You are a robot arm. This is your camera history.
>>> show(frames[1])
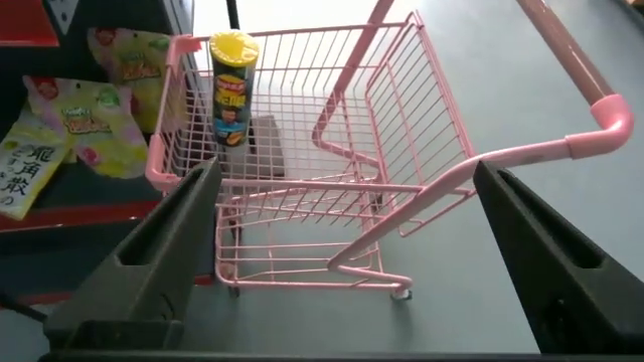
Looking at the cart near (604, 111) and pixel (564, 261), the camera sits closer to pixel (564, 261).
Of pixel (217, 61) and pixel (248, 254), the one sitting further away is pixel (248, 254).
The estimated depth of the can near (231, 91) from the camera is 50.7 cm.
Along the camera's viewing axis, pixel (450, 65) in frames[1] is 180.3 cm out.
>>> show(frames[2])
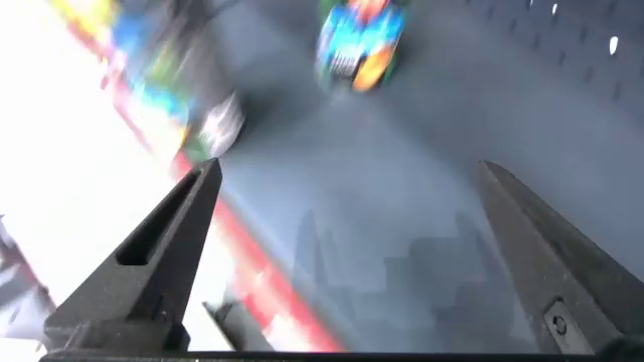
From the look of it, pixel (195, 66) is 16.5 cm from the camera.
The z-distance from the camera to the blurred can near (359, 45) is 23.7 cm.
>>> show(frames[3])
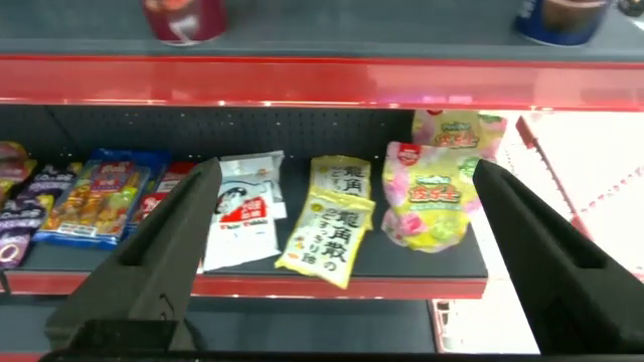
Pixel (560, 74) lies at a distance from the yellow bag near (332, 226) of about 43.4 cm.
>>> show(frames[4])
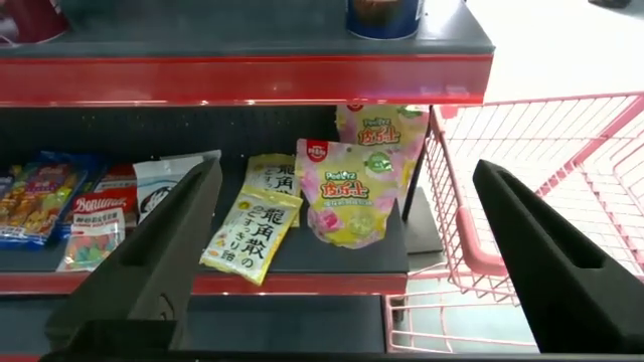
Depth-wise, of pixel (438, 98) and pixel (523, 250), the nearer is pixel (523, 250).
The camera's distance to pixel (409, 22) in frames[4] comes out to 26.8 cm.
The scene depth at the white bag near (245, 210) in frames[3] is 63.3 cm.
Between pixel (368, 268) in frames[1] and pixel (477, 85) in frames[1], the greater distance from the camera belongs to pixel (477, 85) in frames[1].
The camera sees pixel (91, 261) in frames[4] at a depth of 61.3 cm.
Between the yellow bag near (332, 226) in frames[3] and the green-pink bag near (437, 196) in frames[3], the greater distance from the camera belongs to the yellow bag.
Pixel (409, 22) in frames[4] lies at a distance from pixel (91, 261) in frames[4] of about 66.1 cm.
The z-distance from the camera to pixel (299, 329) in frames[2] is 19.5 cm.
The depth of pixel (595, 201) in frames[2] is 23.3 cm.
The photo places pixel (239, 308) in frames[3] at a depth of 94.5 cm.
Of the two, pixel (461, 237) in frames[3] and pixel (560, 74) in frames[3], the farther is pixel (461, 237) in frames[3].
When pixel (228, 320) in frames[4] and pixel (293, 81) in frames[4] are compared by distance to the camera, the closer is pixel (293, 81) in frames[4].
